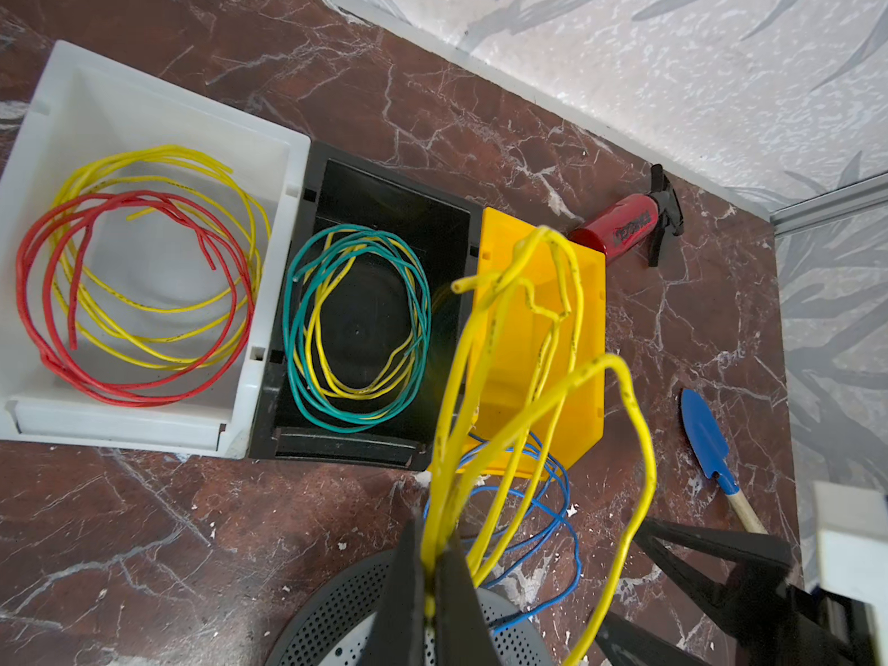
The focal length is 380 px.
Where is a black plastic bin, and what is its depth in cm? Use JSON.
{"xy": [355, 192], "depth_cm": 25.3}
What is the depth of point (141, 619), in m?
0.225
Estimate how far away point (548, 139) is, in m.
0.418
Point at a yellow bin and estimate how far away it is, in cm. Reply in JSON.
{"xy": [581, 422], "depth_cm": 29.8}
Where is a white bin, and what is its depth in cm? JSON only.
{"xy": [103, 110], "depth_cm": 19.8}
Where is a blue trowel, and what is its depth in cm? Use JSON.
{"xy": [701, 427], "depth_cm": 44.8}
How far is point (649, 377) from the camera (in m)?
0.433
